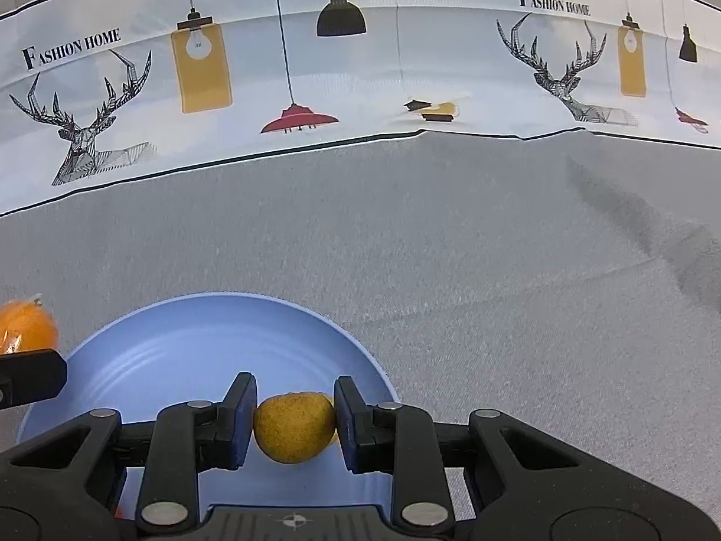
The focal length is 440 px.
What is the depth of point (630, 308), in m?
0.24
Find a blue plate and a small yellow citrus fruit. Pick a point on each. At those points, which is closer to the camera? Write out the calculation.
Blue plate: at (194, 341), depth ≈ 25.1 cm
Small yellow citrus fruit: at (294, 427), depth ≈ 12.4 cm
Comparison: 12.4 < 25.1
Answer: small yellow citrus fruit
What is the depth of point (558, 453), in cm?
6.9
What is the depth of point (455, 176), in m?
0.35
